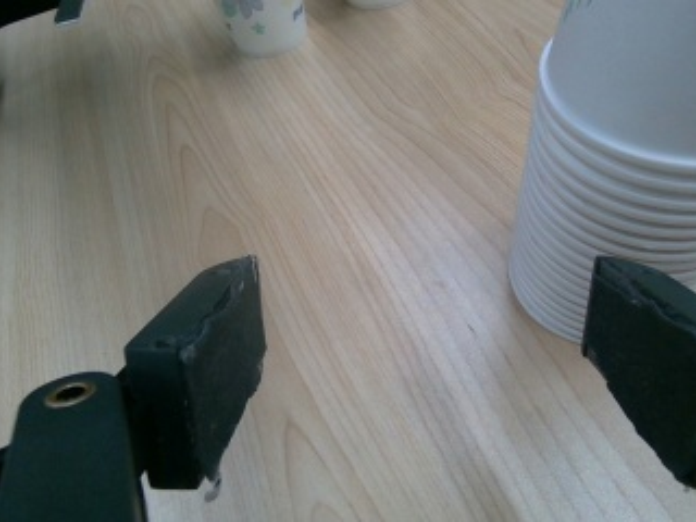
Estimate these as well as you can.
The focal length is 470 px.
Q1. Please report the distance between the lens and the spot at (679, 264). Roughly is fine. Say it as you would aloud.
A1. five inches

Q2. what is distance of the spot at (338, 68) to the camera
Roughly is fine. Say it as you would aloud.
A2. twelve inches

Q3. From where this photo was taken, how far away is the spot at (5, 177)? Roughly is fine. Say it as you would aloud.
A3. twelve inches

Q4. Say the depth of the spot at (377, 444). Roughly is fine. Say it as you would aloud.
A4. seven inches

Q5. Compared with the spot at (109, 109), is the spot at (53, 31) closer to the camera?
A5. no

